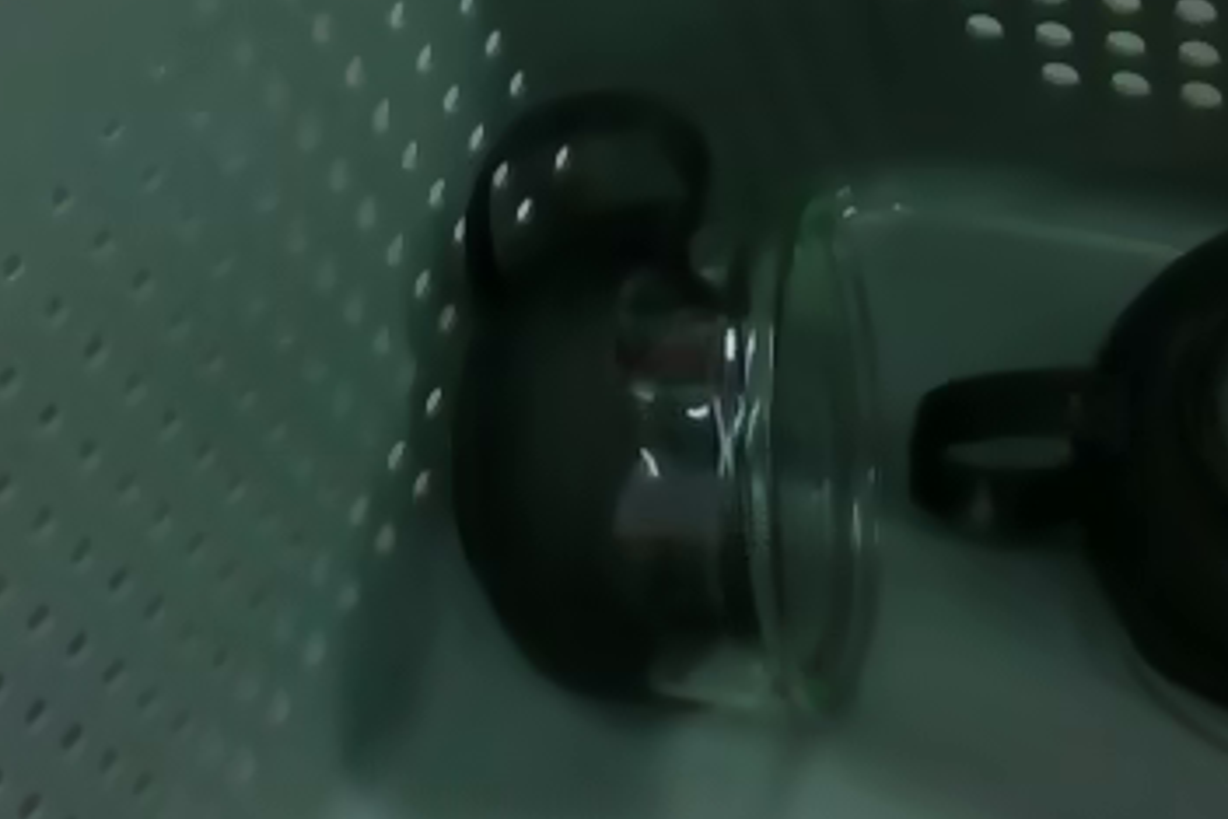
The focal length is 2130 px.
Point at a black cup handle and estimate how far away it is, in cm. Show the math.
Pixel: (967, 491)
Edge pixels: (1000, 376), (1000, 533)
Size in pixels = 533 - 376 = 157 px
Actual size ≈ 2.4 cm
Depth = focal length * actual size / size in pixels = 2130 * 2.4 / 157 = 32.6 cm
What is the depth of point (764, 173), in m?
0.349
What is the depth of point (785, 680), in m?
0.308
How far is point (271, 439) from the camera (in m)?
0.296
